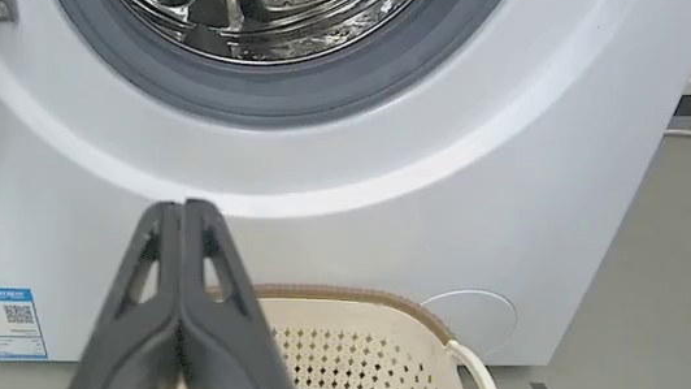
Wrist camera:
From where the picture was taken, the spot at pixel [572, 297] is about 65.8 centimeters away.
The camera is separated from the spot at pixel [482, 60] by 50.5 centimeters.
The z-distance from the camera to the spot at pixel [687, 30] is 49.3 centimeters.
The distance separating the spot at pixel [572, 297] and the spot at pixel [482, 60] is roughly 27.1 centimeters.
